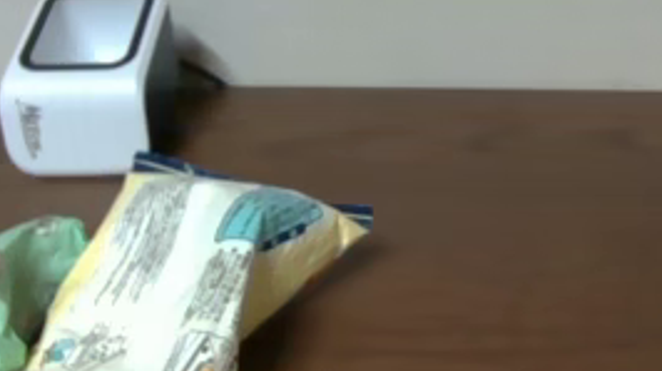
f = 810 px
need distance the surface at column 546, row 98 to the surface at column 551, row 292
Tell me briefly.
It's about 0.230 meters.
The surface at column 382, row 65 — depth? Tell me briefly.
It's roughly 0.605 meters from the lens.
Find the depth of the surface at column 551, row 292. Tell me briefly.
The surface at column 551, row 292 sits about 0.379 meters away.
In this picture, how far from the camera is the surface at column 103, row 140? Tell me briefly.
0.507 meters from the camera.
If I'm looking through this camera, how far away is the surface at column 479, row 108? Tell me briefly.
Looks like 0.568 meters.
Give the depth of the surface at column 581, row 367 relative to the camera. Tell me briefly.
The surface at column 581, row 367 sits about 0.333 meters away.
